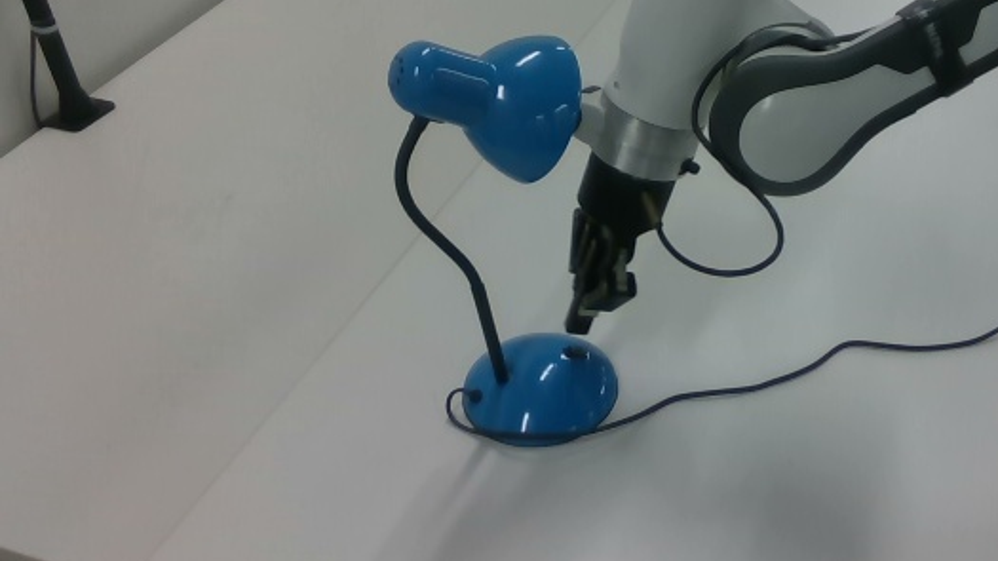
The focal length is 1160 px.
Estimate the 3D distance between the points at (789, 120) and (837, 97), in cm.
3.5
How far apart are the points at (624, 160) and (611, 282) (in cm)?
10.5
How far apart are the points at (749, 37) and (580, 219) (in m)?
0.244
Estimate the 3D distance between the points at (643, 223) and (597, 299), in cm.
7.5
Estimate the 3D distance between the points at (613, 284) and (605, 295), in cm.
1.1
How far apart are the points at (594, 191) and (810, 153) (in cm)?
21.1
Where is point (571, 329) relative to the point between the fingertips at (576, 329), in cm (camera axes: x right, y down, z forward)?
-0.5, -0.1, -1.0
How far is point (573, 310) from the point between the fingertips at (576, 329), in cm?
2.7
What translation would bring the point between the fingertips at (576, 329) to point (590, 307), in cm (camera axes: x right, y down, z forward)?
1.3, -2.4, -5.9
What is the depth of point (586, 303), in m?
0.978
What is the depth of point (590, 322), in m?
1.012
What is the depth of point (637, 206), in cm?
92.4
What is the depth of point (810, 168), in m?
0.789
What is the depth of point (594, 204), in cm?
93.3
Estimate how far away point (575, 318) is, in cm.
101.5
